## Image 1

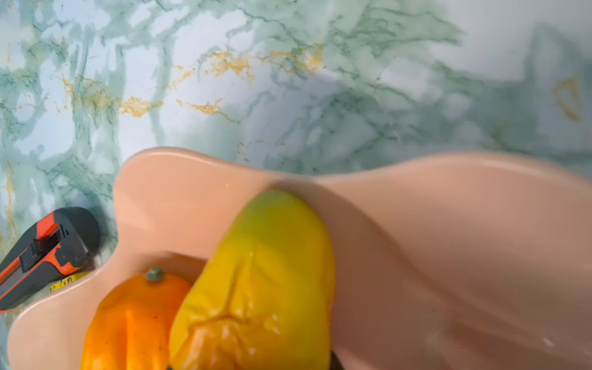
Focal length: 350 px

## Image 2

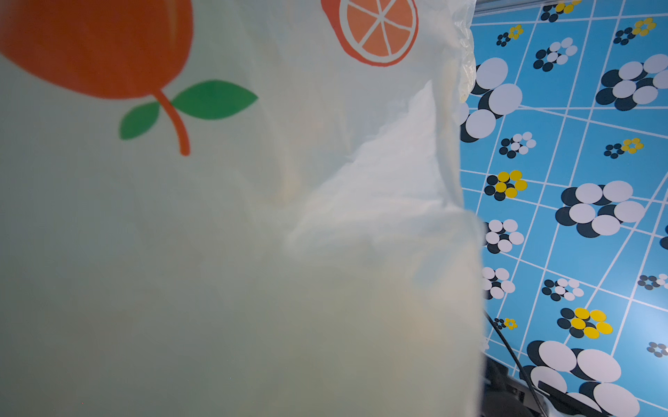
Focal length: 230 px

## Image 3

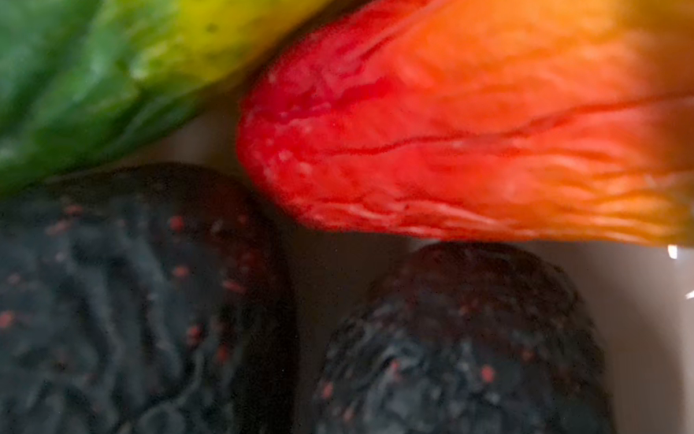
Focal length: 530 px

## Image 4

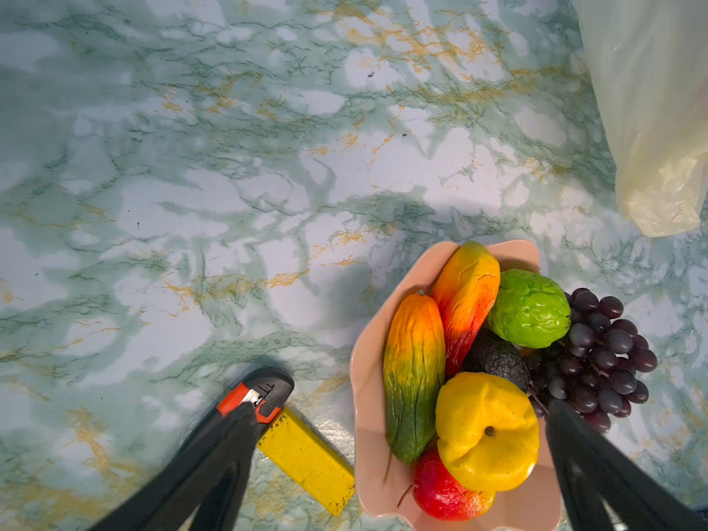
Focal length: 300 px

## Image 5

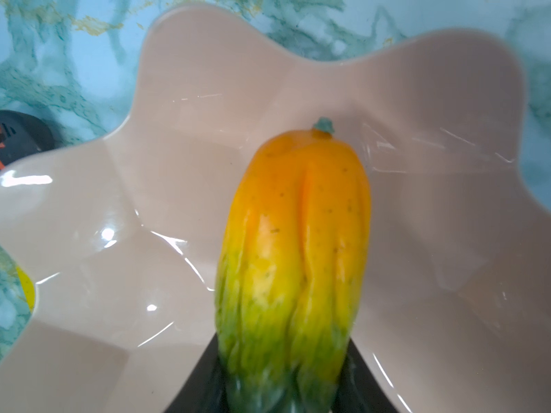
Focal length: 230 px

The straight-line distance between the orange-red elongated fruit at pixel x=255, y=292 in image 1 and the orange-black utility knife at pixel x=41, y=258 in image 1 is 20.2 centimeters.
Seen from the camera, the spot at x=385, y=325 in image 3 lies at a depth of 7.7 centimeters.
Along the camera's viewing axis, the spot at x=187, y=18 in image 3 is 6.9 centimeters out.
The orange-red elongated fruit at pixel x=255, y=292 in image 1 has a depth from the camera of 7.4 centimeters.
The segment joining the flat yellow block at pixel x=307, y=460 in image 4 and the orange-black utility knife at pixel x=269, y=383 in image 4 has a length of 6.8 centimeters.
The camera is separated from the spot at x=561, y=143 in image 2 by 59.2 centimeters.
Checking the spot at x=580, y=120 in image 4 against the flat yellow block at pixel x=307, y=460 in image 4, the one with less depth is the flat yellow block at pixel x=307, y=460 in image 4.
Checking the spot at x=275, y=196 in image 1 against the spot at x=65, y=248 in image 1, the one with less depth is the spot at x=275, y=196 in image 1.
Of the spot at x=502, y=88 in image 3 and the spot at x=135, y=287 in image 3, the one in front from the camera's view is the spot at x=502, y=88 in image 3.
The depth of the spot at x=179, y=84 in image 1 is 17.7 centimeters.
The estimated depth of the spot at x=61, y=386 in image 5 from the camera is 11.4 centimeters.
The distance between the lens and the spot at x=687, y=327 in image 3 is 9.1 centimeters.
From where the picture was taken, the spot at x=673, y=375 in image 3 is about 9.2 centimeters away.
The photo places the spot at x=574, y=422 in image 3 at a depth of 6.4 centimeters.
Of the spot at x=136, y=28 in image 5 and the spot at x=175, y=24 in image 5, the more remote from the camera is the spot at x=136, y=28 in image 5.
